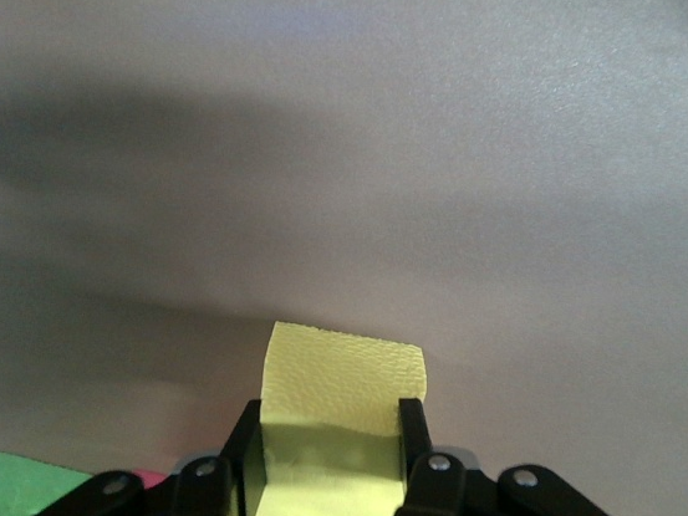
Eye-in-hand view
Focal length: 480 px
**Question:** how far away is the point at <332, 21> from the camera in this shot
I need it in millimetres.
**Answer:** About 160 millimetres from the camera.

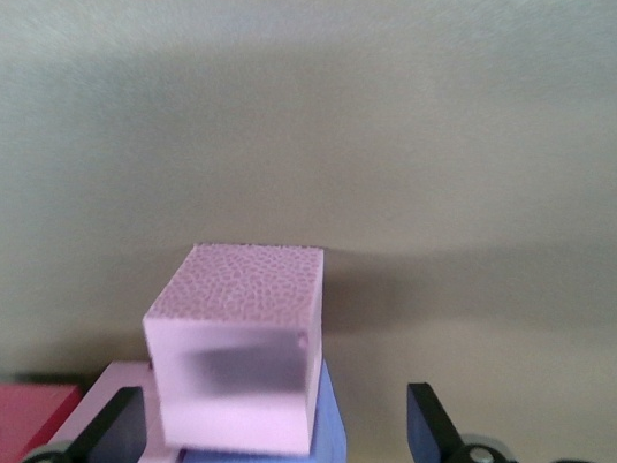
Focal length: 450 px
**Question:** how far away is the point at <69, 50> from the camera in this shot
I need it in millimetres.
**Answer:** About 181 millimetres from the camera.

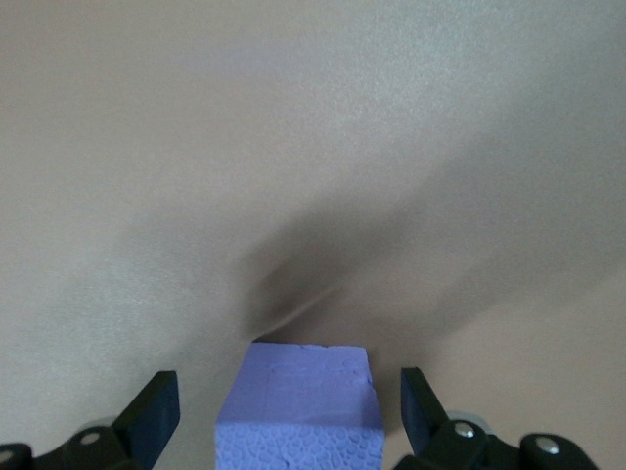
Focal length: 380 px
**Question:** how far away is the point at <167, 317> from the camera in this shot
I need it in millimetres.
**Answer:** About 187 millimetres from the camera.

